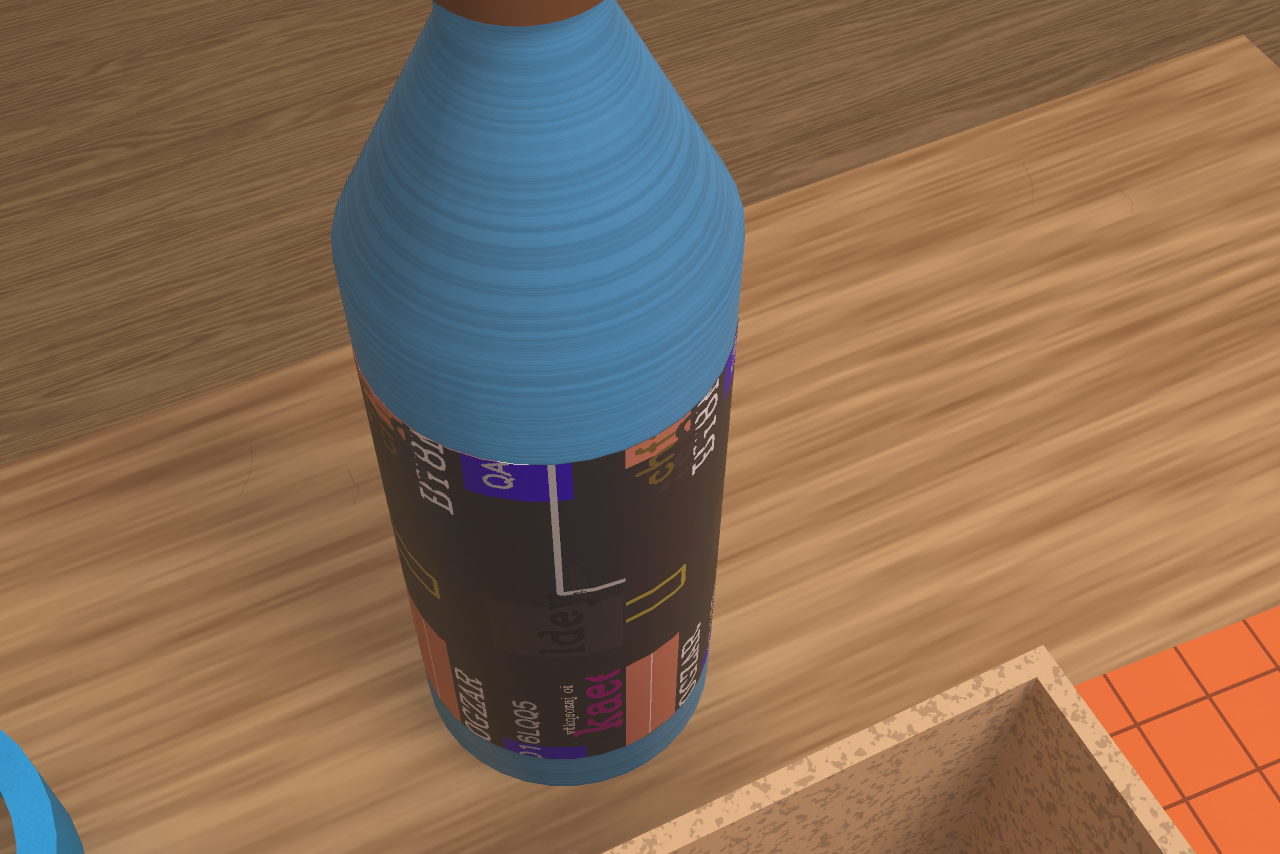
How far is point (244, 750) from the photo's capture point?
1.181 feet

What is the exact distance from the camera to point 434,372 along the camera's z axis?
0.781 ft

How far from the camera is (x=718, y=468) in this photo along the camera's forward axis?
0.953ft

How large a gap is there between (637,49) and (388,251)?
0.159ft

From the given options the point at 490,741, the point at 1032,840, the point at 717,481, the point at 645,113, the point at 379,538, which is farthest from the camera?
the point at 379,538

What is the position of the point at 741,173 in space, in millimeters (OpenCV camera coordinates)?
(112, -279, 1696)

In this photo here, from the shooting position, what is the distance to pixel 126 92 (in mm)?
1769

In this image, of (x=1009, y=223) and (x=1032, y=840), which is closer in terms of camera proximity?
(x=1032, y=840)

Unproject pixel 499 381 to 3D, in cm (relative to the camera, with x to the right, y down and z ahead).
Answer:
(-2.1, -0.7, 23.5)

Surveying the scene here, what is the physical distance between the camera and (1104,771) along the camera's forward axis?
22.9 centimetres

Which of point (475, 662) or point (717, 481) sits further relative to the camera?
point (475, 662)

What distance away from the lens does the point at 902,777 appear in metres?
0.245

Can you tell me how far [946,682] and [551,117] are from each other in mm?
206

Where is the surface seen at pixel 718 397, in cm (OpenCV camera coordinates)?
(1.4, -0.5, 26.8)

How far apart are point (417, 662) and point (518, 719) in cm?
5.3

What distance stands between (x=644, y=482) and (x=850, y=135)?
5.003 feet

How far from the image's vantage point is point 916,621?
381 millimetres

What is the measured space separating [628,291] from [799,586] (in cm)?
17.2

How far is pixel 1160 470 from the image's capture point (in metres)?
0.409

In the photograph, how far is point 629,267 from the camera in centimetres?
23.0

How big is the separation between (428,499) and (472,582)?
0.023 meters

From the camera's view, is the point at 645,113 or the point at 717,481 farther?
the point at 717,481

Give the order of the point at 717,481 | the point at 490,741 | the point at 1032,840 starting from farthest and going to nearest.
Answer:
the point at 490,741 > the point at 717,481 > the point at 1032,840
